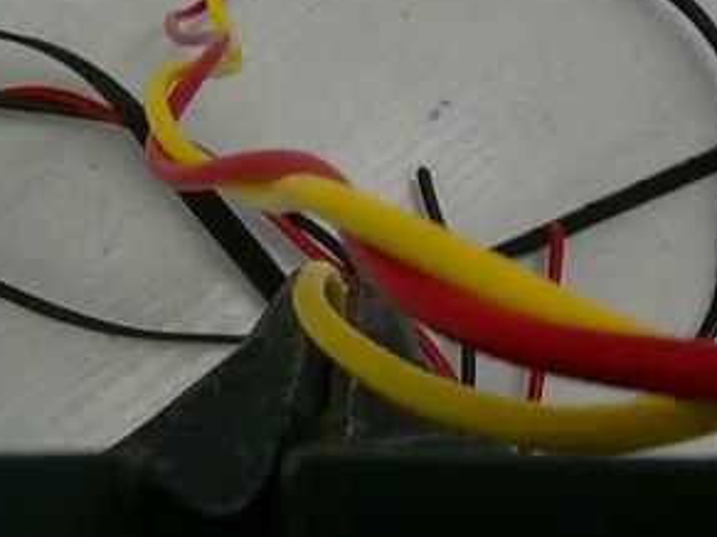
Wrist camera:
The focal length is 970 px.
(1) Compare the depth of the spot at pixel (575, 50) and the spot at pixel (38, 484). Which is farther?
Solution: the spot at pixel (575, 50)
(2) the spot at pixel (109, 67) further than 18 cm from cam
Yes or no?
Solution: yes
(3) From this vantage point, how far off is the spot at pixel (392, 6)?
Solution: 25 cm
